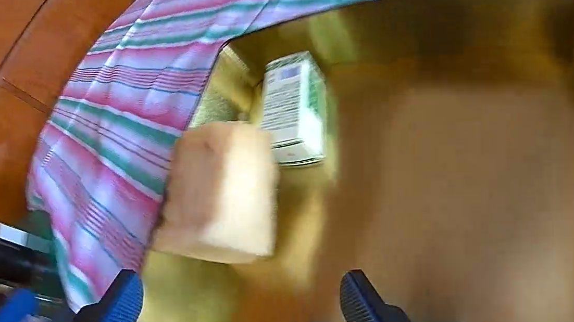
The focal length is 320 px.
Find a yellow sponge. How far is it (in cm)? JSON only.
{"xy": [222, 191], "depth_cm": 16.2}
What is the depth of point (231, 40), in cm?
23.2
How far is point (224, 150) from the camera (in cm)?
16.8
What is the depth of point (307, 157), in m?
0.20
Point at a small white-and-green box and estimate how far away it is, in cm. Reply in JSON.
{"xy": [294, 108], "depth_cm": 19.3}
